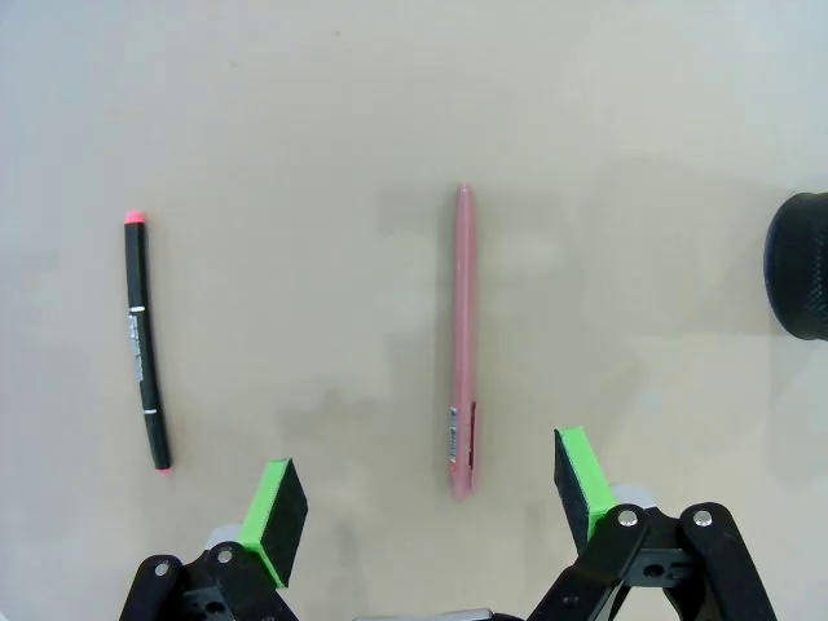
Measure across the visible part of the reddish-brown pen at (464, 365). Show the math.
Real size ≈ 14.3 cm
Endpoints: (461, 497), (469, 187)
Apparent size = √((469 − 461)² + (497 − 187)²) = 310 px
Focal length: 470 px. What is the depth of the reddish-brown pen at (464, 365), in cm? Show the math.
Depth = focal length × real size / apparent size = 470 × 14.3 / 310 = 21.7 cm
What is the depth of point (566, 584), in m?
0.078
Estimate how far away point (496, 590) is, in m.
0.223
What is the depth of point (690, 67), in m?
0.187
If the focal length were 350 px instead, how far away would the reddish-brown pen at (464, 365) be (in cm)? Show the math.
Depth = focal length × real size / apparent size = 350 × 14.3 / 310 = 16.1 cm
